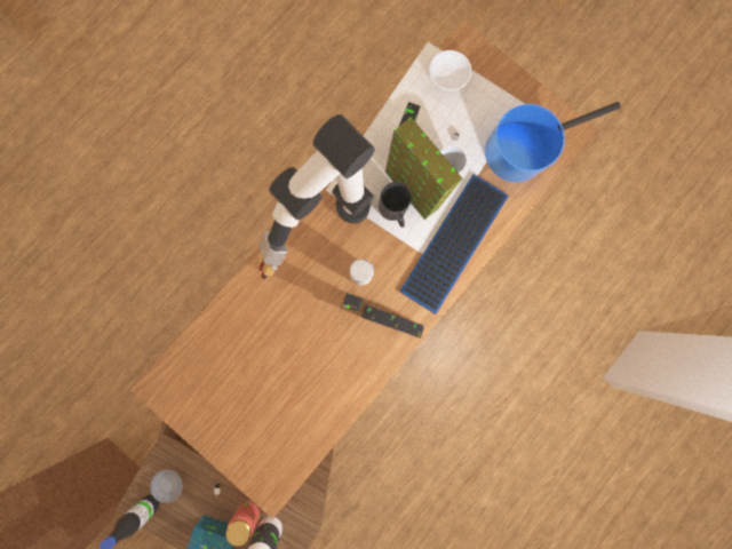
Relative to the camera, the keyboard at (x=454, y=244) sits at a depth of 127 cm.
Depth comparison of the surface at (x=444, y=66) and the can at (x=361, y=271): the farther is the surface at (x=444, y=66).
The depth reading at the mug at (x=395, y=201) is 129 cm.
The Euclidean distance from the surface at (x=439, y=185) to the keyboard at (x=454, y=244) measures 32 cm.
